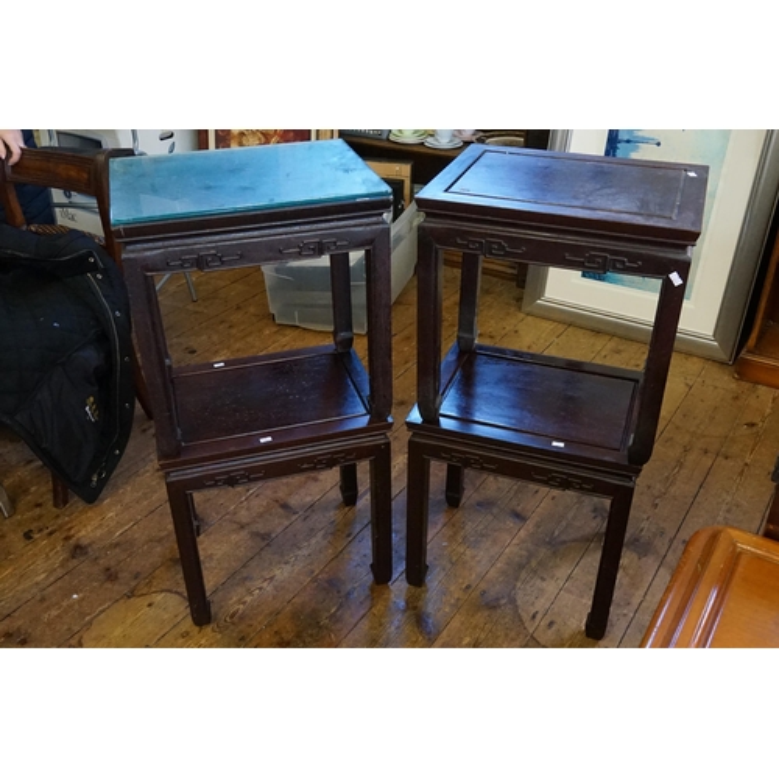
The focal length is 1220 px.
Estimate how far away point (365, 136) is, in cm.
365.5
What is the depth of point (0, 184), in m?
2.73
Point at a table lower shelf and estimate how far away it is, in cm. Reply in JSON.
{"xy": [270, 402], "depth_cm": 223.9}
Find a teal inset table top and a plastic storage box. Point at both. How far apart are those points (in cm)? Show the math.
Teal inset table top: at (240, 183), depth ≈ 202.6 cm
Plastic storage box: at (313, 281), depth ≈ 325.9 cm
Difference in the image plane ≈ 7.0 cm
Depth difference = 325.9 - 202.6 = 123.3 cm
Straight-line distance = √(difference in the image plane² + depth difference²) = √(7.0² + 123.3²) = 123.5 cm
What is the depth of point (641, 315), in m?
3.22
